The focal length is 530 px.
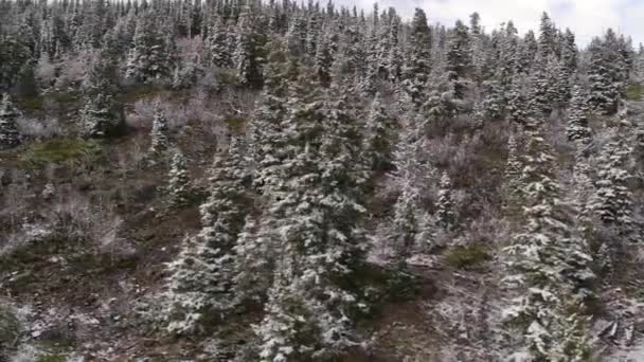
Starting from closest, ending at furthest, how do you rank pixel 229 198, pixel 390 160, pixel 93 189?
1. pixel 229 198
2. pixel 93 189
3. pixel 390 160

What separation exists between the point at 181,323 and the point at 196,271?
94.5 inches

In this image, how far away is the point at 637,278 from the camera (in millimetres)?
32281

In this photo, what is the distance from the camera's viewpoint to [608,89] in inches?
2509

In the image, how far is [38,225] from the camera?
32625mm

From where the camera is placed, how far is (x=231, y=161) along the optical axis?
997 inches

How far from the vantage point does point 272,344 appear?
60.3 ft

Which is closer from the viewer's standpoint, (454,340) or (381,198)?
(454,340)

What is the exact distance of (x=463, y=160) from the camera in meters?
44.2

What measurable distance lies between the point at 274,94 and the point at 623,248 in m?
24.6

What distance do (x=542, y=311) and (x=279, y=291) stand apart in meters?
9.82

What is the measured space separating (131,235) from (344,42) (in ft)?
149

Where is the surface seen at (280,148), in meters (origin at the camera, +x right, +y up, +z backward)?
(-2.23, 1.72, -28.03)

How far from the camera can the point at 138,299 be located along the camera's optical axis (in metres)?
27.8

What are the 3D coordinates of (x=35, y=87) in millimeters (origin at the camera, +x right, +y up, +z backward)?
(-32124, 10510, -59062)

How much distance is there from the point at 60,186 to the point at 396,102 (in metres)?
32.8

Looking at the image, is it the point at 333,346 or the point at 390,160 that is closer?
the point at 333,346

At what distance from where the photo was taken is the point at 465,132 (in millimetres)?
50500

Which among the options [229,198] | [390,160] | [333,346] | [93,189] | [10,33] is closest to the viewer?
[333,346]

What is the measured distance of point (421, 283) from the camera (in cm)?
2952

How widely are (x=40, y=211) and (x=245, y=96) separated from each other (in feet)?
98.9

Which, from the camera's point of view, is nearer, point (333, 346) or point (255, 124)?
point (333, 346)

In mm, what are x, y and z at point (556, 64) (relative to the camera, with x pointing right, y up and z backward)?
(28977, 14456, -65062)
